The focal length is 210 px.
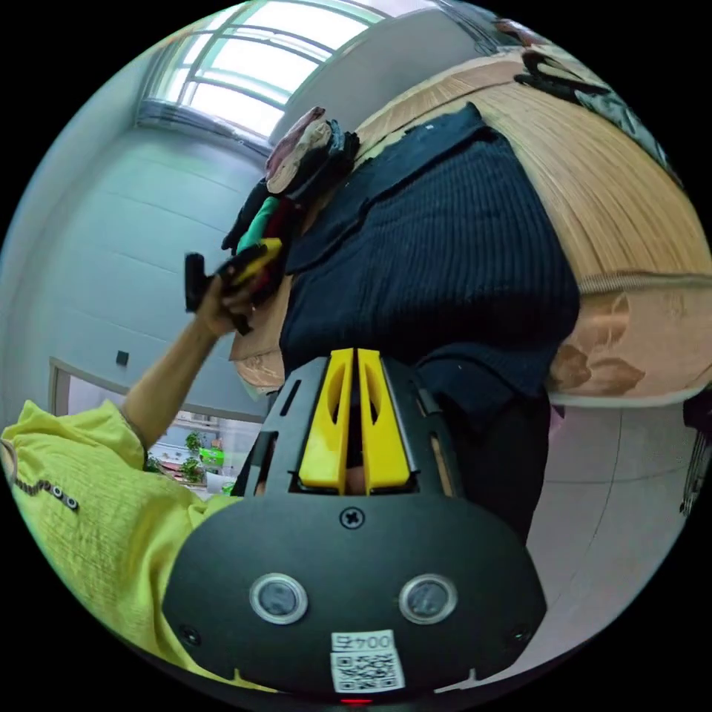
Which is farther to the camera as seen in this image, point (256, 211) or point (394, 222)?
point (256, 211)

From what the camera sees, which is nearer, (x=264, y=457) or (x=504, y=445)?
(x=264, y=457)

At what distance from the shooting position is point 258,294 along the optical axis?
0.718 meters

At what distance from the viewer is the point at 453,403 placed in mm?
134

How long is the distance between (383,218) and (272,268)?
0.498m

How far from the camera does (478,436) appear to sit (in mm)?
122

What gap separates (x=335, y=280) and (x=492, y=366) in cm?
26.3

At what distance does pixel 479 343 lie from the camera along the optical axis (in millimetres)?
150

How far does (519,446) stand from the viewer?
0.105 meters

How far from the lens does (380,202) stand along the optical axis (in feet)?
0.949

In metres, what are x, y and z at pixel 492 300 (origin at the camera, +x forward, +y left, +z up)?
(0.135, -0.102, 0.047)

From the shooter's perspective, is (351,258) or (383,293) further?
(351,258)

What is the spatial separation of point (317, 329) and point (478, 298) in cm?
22.6

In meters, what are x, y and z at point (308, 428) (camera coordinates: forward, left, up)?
(0.075, 0.019, -0.025)

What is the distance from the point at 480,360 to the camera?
0.143m

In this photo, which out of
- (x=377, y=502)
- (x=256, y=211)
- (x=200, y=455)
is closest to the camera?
(x=377, y=502)

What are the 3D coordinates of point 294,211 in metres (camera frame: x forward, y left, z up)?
(0.670, 0.251, 0.595)

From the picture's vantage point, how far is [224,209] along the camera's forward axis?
1303mm

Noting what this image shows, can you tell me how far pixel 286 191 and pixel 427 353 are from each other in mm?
831

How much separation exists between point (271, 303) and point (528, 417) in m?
0.700

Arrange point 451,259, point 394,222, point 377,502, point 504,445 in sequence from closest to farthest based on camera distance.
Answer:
point 377,502 → point 504,445 → point 451,259 → point 394,222

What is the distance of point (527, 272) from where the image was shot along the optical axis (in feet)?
0.384

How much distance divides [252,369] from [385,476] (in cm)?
78.2
